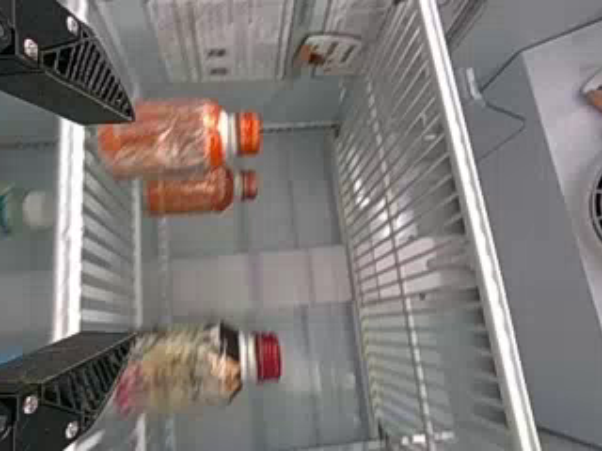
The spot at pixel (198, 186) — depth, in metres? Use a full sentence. The distance from the camera to the spot at pixel (198, 186) is 0.45 metres.
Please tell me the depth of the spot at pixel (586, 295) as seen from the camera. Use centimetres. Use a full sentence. Relative to the camera, the spot at pixel (586, 295) sits at a depth of 46 centimetres.
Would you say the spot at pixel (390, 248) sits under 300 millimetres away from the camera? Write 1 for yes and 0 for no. 0
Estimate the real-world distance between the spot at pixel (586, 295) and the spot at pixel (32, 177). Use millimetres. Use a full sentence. In the real scene, the spot at pixel (586, 295) and the spot at pixel (32, 177) are separated by 734 millimetres, point to point.
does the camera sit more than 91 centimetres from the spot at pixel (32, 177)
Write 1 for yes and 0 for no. 0
